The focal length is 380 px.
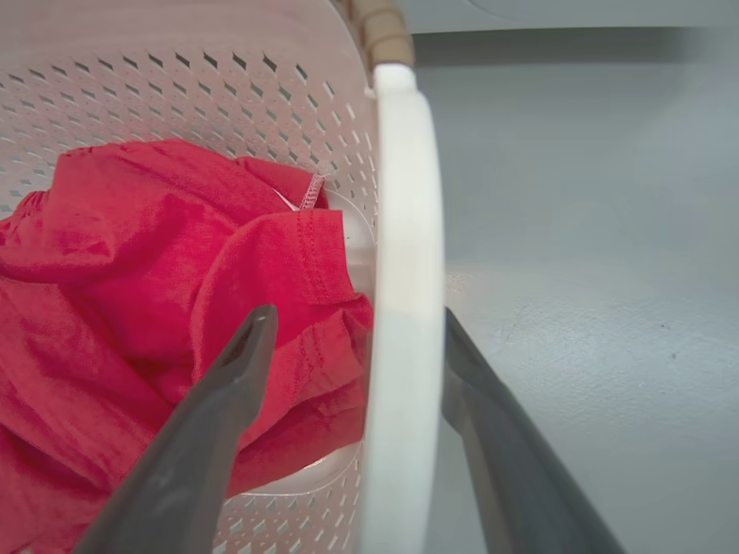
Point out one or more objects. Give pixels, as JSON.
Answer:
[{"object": "handle", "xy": [406, 254]}]

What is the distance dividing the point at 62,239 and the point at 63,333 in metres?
0.04

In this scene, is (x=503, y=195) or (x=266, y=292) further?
(x=503, y=195)

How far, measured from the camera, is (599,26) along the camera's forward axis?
0.22 meters

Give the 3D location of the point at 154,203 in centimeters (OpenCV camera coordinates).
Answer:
(-9.9, -3.4, 17.3)

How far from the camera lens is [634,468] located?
0.18 m

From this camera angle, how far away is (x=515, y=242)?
0.691 feet

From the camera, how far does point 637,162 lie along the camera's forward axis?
0.20 meters

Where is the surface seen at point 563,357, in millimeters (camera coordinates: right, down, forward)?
(101, 42, 196)

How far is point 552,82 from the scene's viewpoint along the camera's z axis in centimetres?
22.2

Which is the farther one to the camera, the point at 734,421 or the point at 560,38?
the point at 560,38

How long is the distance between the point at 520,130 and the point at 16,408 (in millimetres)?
274

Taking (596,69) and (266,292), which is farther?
(596,69)

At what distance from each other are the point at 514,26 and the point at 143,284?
0.809 feet

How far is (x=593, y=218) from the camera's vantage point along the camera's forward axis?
0.672 ft

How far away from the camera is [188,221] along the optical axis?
17.9 centimetres

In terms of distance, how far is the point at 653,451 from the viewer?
17.9 centimetres

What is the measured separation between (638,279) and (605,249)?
22 mm
